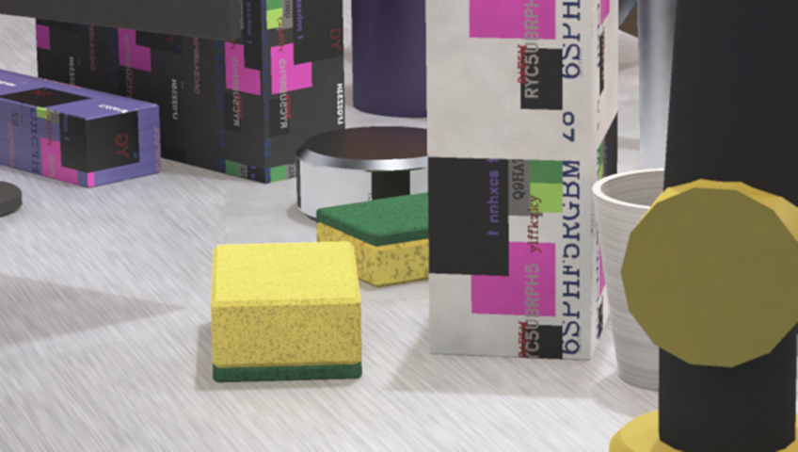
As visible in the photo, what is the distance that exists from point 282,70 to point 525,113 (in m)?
0.347

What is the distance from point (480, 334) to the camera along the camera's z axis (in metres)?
1.233

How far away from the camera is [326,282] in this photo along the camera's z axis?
4.014ft

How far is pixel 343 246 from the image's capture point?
128.1 centimetres

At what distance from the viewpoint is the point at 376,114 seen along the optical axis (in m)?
1.699

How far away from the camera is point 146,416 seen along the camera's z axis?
116.5cm

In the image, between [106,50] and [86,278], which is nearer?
[86,278]

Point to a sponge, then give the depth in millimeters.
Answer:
(285, 313), 1200 millimeters

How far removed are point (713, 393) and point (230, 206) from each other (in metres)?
0.537

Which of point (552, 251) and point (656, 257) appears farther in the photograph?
point (552, 251)

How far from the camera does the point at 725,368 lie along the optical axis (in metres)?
0.992

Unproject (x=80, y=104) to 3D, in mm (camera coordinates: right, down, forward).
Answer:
(-168, -64, 1562)

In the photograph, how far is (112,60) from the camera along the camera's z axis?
1616 millimetres

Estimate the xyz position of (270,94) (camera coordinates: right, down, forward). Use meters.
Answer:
(-0.066, -0.068, 1.530)

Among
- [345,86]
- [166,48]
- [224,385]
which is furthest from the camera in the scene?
[345,86]

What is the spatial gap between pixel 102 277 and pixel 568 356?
25.1cm

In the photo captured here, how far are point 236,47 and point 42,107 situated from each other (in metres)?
0.109

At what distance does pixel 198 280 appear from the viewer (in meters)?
1.360
